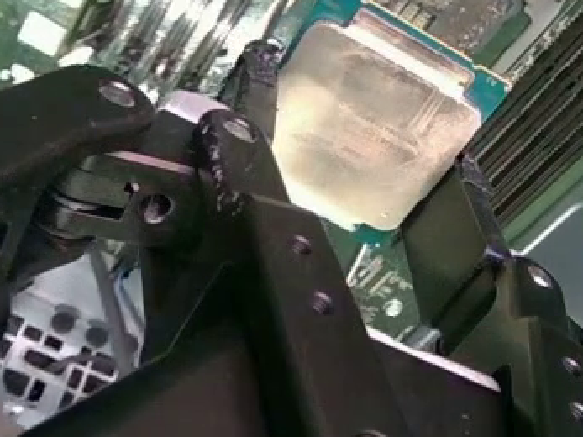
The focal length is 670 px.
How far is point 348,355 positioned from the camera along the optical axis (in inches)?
2.91

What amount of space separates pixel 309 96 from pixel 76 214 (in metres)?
0.058

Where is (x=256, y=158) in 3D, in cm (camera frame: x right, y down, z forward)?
(-0.6, -1.0, 10.8)

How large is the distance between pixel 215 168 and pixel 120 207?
0.016m

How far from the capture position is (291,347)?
0.232 feet

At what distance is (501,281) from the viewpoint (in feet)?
0.385

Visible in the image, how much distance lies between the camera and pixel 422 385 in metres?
0.086

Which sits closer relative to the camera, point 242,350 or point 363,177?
point 242,350

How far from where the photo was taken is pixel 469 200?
0.449 ft

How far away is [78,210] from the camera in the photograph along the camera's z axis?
0.099m

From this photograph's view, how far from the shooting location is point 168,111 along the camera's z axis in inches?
4.65

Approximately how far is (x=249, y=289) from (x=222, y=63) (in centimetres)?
15.1

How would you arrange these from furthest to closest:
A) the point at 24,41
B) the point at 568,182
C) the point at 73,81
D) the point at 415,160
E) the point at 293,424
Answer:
the point at 568,182, the point at 24,41, the point at 415,160, the point at 73,81, the point at 293,424

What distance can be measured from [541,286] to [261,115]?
0.197 ft

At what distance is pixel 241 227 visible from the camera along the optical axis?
0.290 ft

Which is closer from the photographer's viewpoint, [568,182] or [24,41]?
[24,41]

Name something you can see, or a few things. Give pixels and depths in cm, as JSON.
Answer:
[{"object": "cpu", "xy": [388, 113], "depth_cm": 13.8}]

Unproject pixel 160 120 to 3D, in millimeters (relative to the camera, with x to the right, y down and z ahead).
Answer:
(-22, -17, 114)
